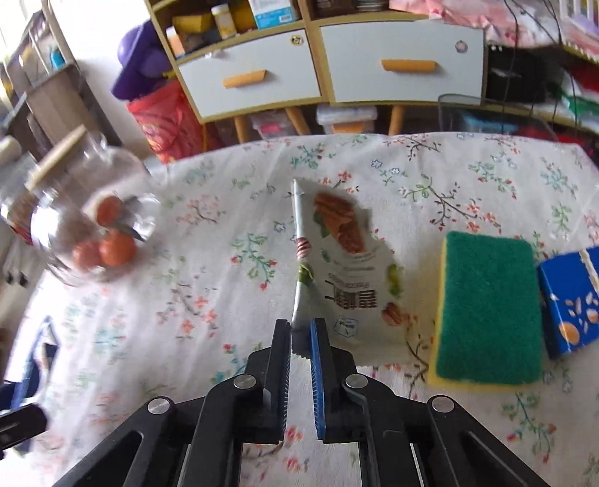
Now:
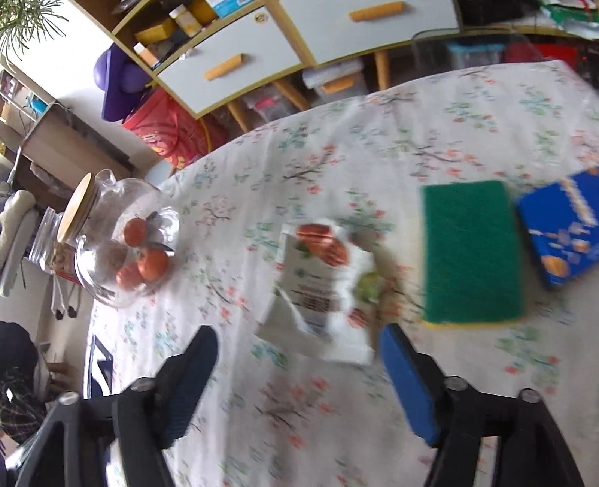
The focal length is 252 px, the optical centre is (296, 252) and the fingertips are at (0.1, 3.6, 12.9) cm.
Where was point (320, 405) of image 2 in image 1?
[284, 457]
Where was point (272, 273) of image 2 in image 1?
[254, 292]
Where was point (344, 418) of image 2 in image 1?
[309, 476]
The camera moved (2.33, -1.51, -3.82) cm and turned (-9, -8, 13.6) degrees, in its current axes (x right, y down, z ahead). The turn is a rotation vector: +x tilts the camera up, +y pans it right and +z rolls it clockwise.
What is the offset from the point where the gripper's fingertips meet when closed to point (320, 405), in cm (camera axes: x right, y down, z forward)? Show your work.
Match in image 1: (284, 457)
Lens distortion: too large to triangulate
Estimated depth ~ 17.0 cm
Right of the camera ~ 1.9 cm
Down from the camera ~ 11.9 cm
Offset = (right, down, depth) - fingertips = (1.9, 11.9, 17.0) - (0.1, 3.6, 12.9) = (1.8, 8.3, 4.1) cm
If I closed now, would that point be between the fingertips? no
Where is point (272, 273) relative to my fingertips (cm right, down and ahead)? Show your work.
Match in image 1: (254, 292)
Lens distortion: small
With the camera's turn undone = (254, 292) rotated by (9, 8, -13.6) degrees = (295, 257)
Disparity in x = 295 - 272 = 23 px
Pixels from centre = 295 - 296 = -1 px
Depth = (focal length * move right - pixels from centre * move ahead) / disparity = (252 * 2.33 - (-1) * (-3.82)) / 23 = (587.16 - 3.82) / 23 = 583.34 / 23 = 25.4 cm
Right of the camera = (x - centre x) * depth / focal length = (272 - 296) * 25.4 / 252 = -2.4 cm
Down from the camera = (y - centre y) * depth / focal length = (273 - 252) * 25.4 / 252 = 2.1 cm
Offset = (right, down, depth) - fingertips = (-2.4, 2.1, 25.4) - (0.1, 3.6, 12.9) = (-2.5, -1.5, 12.5) cm
If I closed now, would that point be between the fingertips? no
